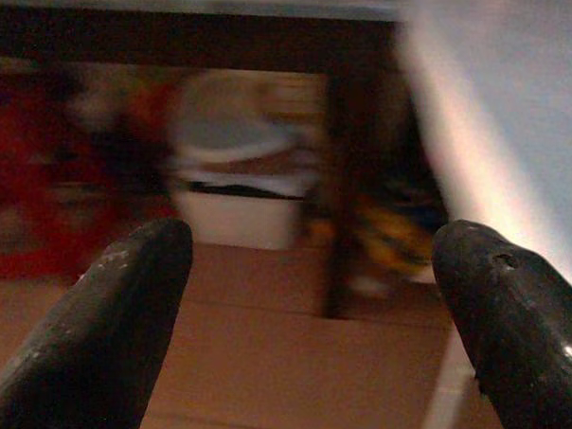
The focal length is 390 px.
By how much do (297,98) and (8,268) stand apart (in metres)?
0.78

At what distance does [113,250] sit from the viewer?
0.08 m

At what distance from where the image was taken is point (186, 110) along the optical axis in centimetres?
93.6

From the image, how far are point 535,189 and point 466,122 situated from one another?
0.333 feet

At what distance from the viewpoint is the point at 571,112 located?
0.941 ft

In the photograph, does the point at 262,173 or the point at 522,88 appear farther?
the point at 262,173

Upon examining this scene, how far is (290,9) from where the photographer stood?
17.85 inches

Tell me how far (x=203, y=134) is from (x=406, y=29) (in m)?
0.59

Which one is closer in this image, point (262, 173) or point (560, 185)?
point (560, 185)

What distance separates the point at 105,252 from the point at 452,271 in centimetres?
7.6

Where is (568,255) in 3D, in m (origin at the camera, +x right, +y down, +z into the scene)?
(0.140, 0.020, 0.188)

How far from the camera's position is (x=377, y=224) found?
898 millimetres

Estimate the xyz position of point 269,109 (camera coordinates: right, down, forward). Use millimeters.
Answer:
(-41, -267, 981)

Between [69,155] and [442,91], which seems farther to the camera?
[69,155]

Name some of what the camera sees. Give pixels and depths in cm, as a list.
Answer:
- white bin (241, 193): 90.7 cm

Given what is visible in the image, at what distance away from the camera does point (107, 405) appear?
0.06 m

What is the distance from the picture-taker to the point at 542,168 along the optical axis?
0.24 meters

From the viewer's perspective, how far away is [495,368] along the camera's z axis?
72 mm
